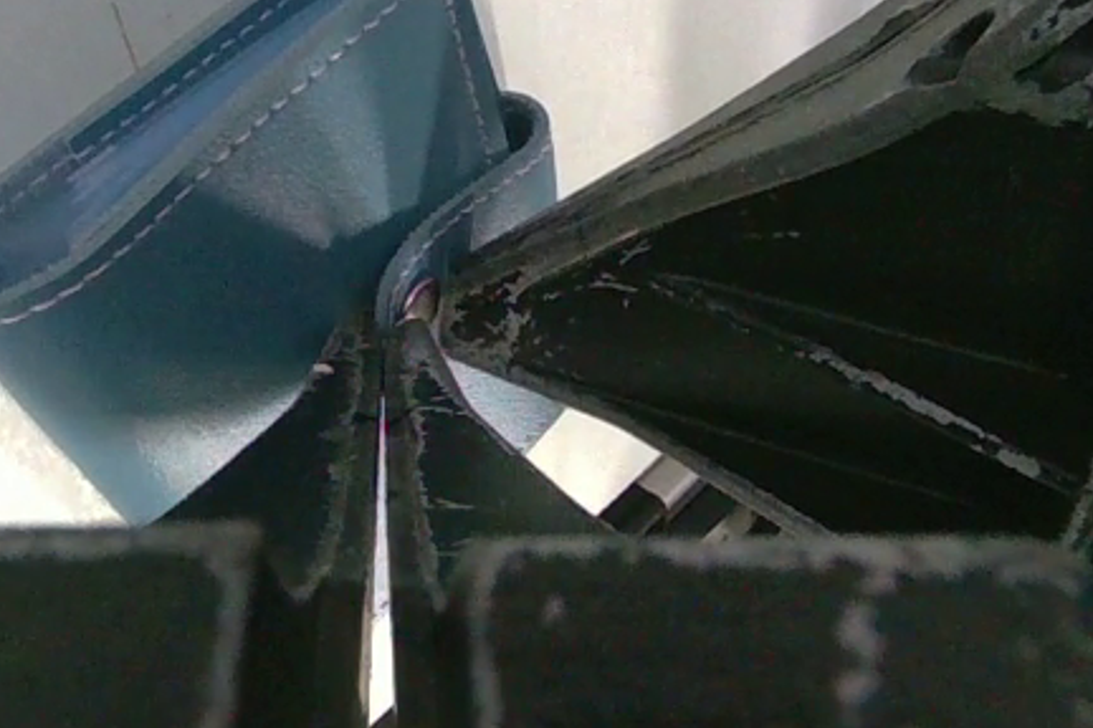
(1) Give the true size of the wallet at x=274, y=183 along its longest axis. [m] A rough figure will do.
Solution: 0.07
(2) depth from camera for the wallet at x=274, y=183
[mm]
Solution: 129
